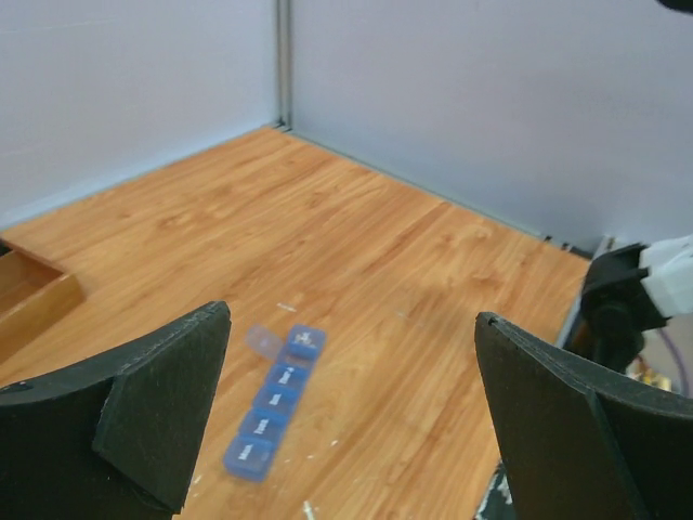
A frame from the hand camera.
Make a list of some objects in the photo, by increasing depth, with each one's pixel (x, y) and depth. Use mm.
1. blue plastic pill organizer: [249, 456], 362 mm
2. brown wooden box: [35, 294], 453 mm

